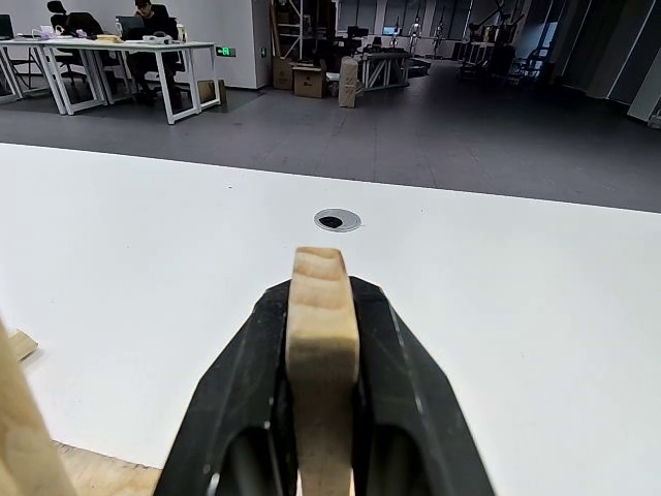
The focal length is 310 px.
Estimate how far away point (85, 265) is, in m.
0.294
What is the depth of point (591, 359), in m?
0.237
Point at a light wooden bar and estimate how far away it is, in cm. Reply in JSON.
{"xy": [319, 272], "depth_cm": 7.8}
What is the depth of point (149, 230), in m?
0.348
